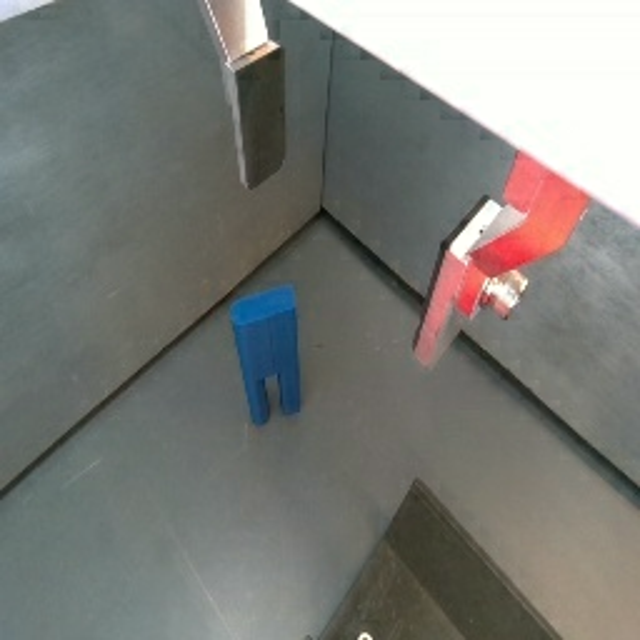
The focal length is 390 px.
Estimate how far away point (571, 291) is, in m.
0.30
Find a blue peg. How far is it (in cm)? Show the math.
Location: (266, 326)
Opposite edges: (241, 360), (295, 351)
Span in the image = sqrt((295 - 241)^2 + (360 - 351)^2) = 55 px
Real span ≈ 3.6 cm
Distance from the camera = focal length * real span / span in the image = 390 * 3.6 / 55 = 25.5 cm
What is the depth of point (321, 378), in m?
0.33
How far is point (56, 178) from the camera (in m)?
0.29
